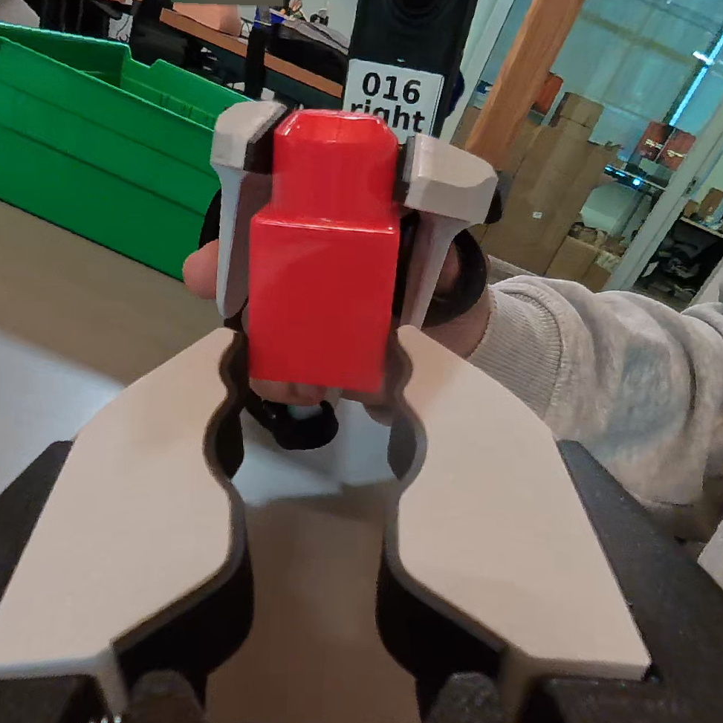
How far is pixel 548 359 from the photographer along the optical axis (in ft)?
1.037

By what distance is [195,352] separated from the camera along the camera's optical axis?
0.112 metres

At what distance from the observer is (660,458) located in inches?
13.55

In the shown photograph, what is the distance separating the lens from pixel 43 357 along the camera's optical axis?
271 mm

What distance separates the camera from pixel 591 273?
180.89 inches

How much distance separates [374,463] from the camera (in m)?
0.308

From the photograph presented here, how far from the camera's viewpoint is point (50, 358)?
0.897 feet

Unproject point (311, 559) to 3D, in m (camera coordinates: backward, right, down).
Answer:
(-0.232, -0.021, 0.078)

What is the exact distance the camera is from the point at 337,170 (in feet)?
0.394

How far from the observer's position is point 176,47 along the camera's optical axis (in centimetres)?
309.9
